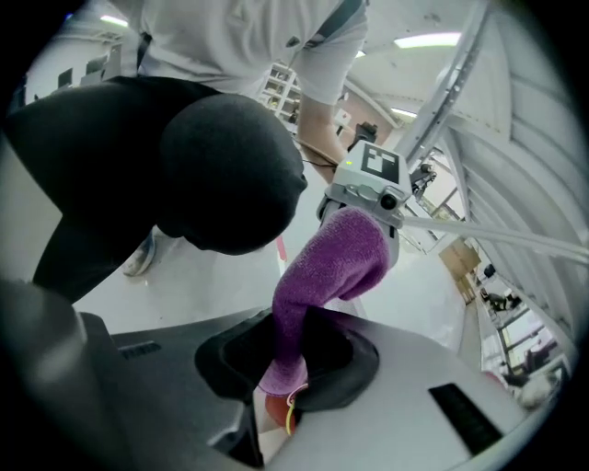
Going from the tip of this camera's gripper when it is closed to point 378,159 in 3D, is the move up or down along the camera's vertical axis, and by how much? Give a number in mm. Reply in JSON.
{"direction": "up", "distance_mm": 143}

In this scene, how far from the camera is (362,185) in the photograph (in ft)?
0.482

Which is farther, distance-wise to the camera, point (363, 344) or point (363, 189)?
point (363, 189)

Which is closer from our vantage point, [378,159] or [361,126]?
[378,159]

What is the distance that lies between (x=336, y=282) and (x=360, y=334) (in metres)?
0.036

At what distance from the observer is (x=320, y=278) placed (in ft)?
0.295

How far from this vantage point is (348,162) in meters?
0.141

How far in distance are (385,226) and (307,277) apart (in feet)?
0.363

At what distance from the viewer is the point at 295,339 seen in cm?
9.3

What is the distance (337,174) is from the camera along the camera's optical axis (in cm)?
15.6

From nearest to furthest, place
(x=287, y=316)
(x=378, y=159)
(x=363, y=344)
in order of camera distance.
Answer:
(x=363, y=344), (x=287, y=316), (x=378, y=159)

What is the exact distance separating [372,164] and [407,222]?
13.2 centimetres

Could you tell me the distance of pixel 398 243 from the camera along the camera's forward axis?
13.4cm

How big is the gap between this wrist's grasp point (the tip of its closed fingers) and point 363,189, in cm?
14.5

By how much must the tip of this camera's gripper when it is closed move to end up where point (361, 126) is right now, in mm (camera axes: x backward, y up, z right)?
(-1598, 1759, 1064)

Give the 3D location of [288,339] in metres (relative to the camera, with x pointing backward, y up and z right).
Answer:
(-0.093, -0.081, -0.004)

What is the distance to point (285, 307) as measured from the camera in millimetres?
91

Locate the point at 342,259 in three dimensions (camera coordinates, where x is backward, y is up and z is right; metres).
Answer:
(-0.089, -0.016, 0.033)

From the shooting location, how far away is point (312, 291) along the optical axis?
0.090 metres

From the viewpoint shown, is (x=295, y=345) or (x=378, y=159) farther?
(x=378, y=159)

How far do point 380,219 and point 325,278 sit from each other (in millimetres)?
104

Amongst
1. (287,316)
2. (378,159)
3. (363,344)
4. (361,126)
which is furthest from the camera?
(361,126)

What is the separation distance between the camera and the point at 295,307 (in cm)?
9.1

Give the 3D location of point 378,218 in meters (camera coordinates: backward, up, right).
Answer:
(-0.142, 0.020, 0.097)

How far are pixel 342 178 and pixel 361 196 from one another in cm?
3.0

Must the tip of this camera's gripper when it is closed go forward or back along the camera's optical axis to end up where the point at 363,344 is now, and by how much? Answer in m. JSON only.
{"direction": "back", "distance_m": 0.054}

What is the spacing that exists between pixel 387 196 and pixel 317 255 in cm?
10.6
